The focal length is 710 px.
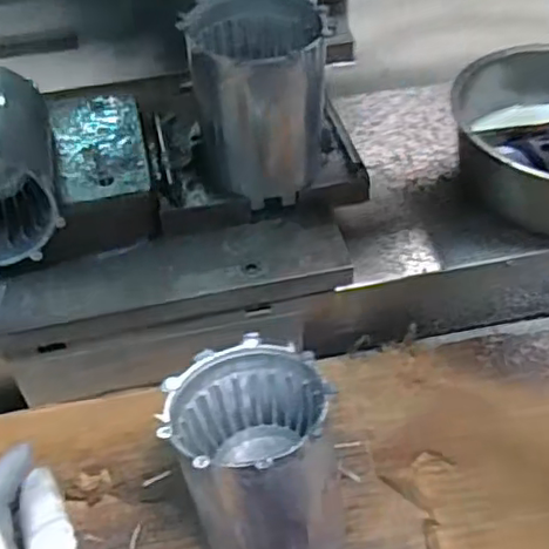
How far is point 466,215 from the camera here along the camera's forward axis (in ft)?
1.94

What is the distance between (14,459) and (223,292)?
0.17m

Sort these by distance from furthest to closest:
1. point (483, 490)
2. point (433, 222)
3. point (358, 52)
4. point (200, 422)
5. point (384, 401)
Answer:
point (358, 52) > point (433, 222) > point (384, 401) > point (483, 490) > point (200, 422)

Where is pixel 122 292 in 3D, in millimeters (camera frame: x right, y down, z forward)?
(-104, 12, 486)

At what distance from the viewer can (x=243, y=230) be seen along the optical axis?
512mm

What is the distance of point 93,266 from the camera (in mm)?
494

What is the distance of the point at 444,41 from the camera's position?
102.6 cm

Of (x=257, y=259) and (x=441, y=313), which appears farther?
(x=441, y=313)

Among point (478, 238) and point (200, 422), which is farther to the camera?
point (478, 238)

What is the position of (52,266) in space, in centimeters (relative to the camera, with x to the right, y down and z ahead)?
(-15.4, -0.5, 49.1)

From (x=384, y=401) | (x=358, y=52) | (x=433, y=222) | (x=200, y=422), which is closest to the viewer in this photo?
(x=200, y=422)

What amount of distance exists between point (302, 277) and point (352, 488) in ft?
0.48

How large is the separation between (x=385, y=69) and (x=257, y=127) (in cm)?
58.8

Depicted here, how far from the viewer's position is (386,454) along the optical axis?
49.2 centimetres

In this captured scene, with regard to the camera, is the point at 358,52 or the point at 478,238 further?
the point at 358,52

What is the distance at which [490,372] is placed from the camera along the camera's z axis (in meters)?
0.54

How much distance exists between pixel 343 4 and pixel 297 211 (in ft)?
1.79

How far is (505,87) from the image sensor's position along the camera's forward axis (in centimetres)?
59.0

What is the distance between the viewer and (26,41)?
1067 millimetres

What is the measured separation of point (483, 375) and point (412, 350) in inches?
2.23

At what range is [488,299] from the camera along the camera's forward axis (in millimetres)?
585

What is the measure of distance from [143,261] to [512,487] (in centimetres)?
29.5

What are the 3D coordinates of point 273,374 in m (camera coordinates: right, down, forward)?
(0.000, 0.062, 0.439)
